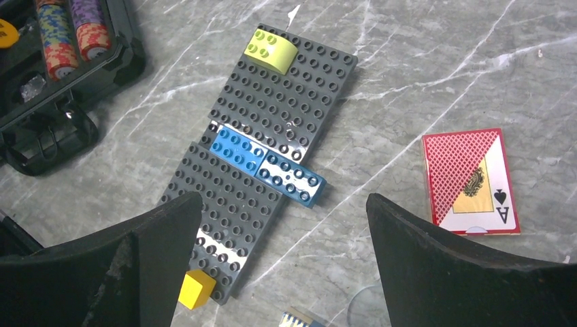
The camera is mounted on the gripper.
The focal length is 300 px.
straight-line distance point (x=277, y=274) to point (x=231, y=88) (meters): 0.209
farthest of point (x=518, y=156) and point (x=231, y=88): point (x=231, y=88)
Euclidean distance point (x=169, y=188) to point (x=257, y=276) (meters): 0.139
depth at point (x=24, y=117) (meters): 0.381
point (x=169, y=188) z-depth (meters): 0.334
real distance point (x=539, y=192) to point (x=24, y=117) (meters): 0.586
